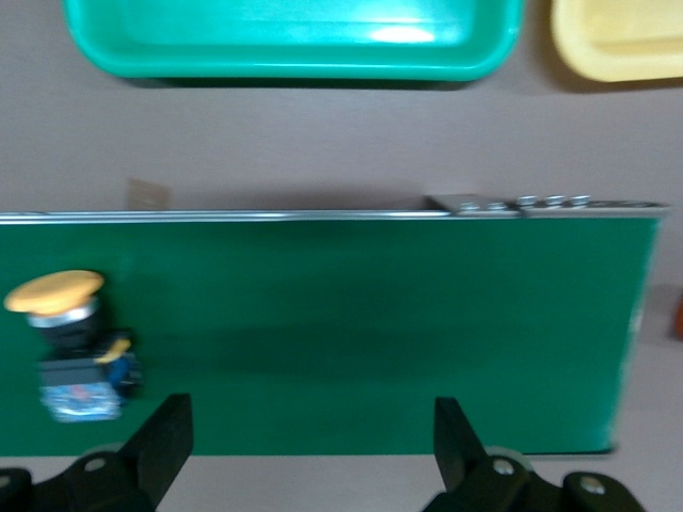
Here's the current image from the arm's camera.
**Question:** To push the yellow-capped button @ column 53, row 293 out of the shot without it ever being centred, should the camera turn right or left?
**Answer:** right

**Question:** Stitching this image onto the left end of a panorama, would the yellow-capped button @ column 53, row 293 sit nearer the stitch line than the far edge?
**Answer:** no

